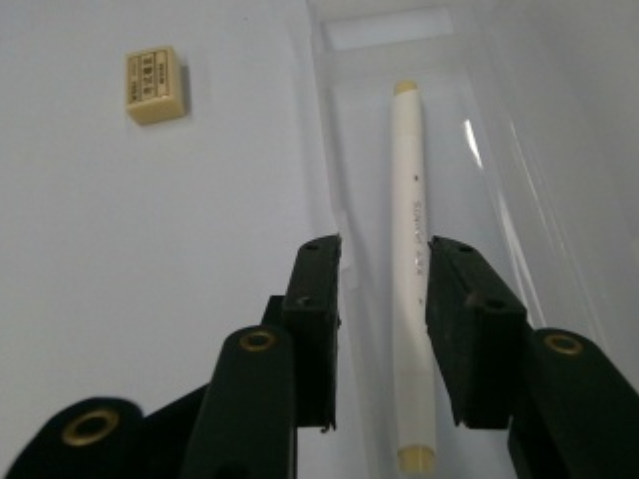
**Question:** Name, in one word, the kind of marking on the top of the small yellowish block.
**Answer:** Text

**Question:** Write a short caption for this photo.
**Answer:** A black gripper reaches over a white marker in a clear plastic tray, with a small yellowish block on the white surface nearby.

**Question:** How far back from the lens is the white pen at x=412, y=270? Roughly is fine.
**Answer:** The camera is 16 cm from the white pen at x=412, y=270.

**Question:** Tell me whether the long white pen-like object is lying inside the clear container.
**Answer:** Yes, it is lying inside the clear container.

